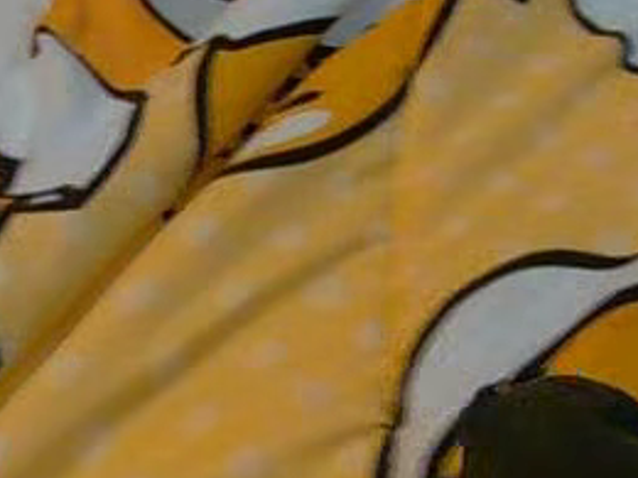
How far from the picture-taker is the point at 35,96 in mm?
382

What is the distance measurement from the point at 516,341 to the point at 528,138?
82 mm

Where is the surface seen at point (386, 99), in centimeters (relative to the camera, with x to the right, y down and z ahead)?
(2.0, -4.4, 32.9)

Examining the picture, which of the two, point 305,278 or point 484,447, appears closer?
point 484,447

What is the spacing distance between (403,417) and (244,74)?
144 mm

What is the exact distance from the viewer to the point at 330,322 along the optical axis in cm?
26.8

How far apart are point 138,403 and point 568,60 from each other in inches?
7.64

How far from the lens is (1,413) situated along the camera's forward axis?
253mm

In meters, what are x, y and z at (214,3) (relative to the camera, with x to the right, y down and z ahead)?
(-0.044, -0.096, 0.412)

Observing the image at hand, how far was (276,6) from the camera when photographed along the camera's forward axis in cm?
37.2

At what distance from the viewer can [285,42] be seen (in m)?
0.357

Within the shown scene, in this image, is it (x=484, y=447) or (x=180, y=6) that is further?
(x=180, y=6)

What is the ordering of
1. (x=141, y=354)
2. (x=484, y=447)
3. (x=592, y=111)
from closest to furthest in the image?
(x=484, y=447), (x=141, y=354), (x=592, y=111)

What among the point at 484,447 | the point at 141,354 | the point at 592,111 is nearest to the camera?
the point at 484,447

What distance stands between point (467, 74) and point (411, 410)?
13.4cm

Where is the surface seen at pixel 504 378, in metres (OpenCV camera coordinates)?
(0.045, 0.035, 0.254)

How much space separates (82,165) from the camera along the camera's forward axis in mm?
312

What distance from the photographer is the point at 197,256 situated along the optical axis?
0.274m

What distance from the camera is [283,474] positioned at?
0.775 ft

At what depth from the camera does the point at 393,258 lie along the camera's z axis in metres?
0.284

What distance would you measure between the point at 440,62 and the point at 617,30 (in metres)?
0.073
